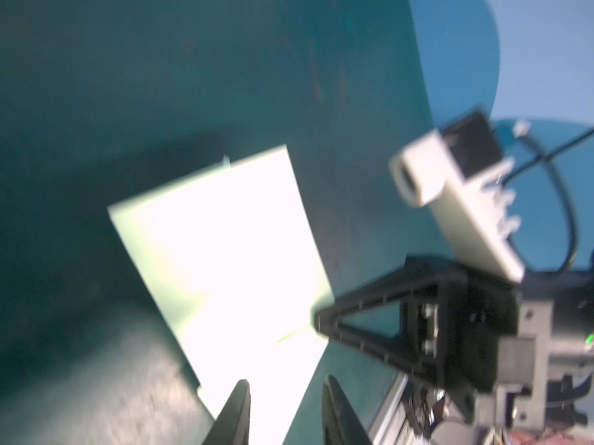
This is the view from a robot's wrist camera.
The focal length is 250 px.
closest to lens, the surface at [320, 40] or the surface at [52, 143]	surface at [52, 143]
sensor-to-surface at [503, 266] distance (centimeters)	14
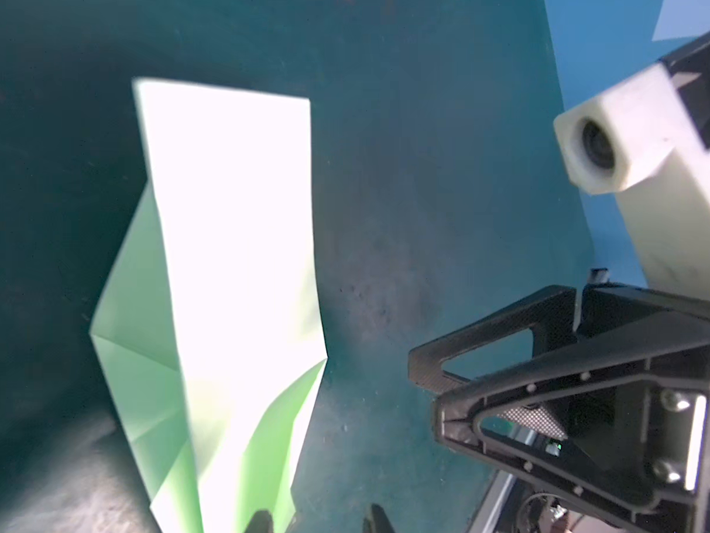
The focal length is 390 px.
closest to lens, the surface at [671, 366] or the surface at [451, 68]	surface at [671, 366]
sensor-to-surface at [628, 488] distance (centimeters)	13
